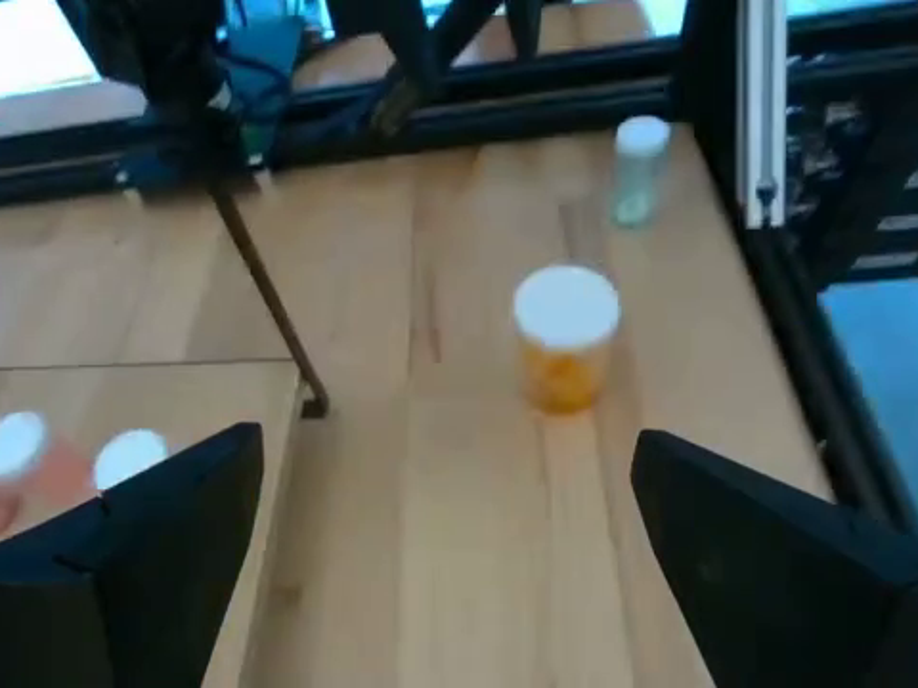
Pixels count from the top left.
(1) Ranking the objects by how close they appear to the image's bottom edge, closest first, does the tiny teal bottle @ (637, 163) rank above the white cap @ (565, 335)? Answer in JSON.
Solution: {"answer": "no"}
(2) Would pushing the tiny teal bottle @ (637, 163) toward the gripper mean moving it rightward in the camera's view? Answer in JSON.
Solution: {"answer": "no"}
(3) Does a band rising from the image's bottom edge touch the white cap @ (565, 335) before it touches the tiny teal bottle @ (637, 163)? Answer in JSON.
Solution: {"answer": "yes"}
